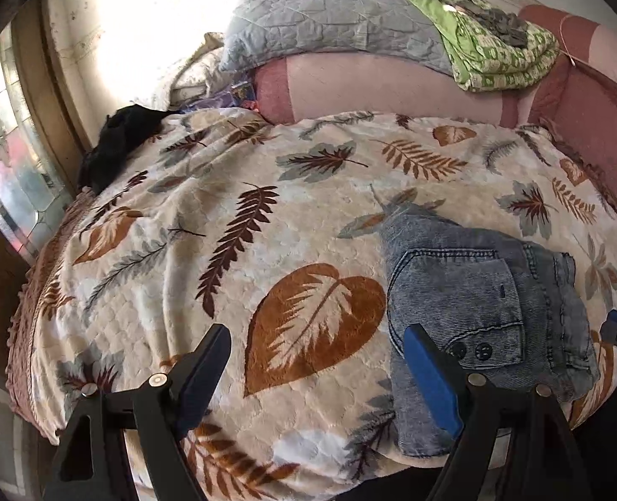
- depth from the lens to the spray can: Not in this picture
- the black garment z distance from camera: 0.513m
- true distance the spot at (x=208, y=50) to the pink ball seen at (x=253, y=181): No pink ball visible
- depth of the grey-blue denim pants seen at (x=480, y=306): 0.173m
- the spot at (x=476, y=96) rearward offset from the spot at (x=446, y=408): 0.452m
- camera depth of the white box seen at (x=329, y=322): No white box in this image
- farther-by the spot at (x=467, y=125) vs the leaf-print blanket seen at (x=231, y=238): 0.205m
